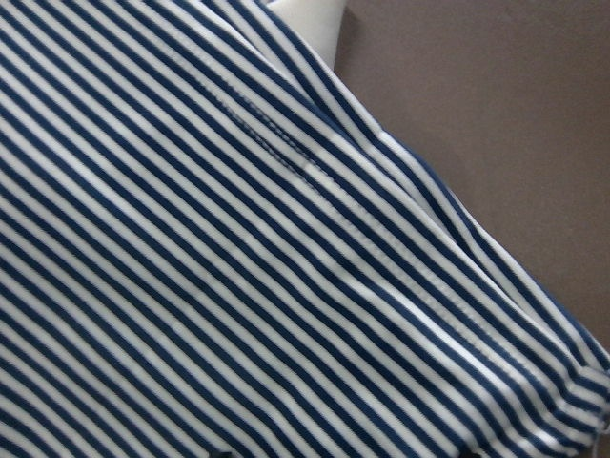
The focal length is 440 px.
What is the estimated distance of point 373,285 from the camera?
145 mm

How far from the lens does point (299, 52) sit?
149 millimetres

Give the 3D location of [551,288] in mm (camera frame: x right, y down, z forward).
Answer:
(82, 20, 148)

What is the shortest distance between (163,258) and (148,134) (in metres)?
0.04

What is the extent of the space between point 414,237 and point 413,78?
0.06 metres

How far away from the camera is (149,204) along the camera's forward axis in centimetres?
14.8

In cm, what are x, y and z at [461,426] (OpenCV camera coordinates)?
(4.9, 6.2, 13.7)

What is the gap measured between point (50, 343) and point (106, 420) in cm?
3.1

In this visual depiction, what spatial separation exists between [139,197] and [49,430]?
0.267ft

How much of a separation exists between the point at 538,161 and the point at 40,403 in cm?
18.5

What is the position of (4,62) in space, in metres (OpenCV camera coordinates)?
(-0.106, -0.058, 0.154)

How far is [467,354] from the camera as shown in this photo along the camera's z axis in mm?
141

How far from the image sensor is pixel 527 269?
14.8cm

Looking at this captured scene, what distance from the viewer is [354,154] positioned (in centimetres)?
14.6

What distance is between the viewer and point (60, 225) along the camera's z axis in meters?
0.15

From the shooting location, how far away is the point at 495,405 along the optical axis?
0.453 ft

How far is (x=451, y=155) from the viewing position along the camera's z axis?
15.2 cm

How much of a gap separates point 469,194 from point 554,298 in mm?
44
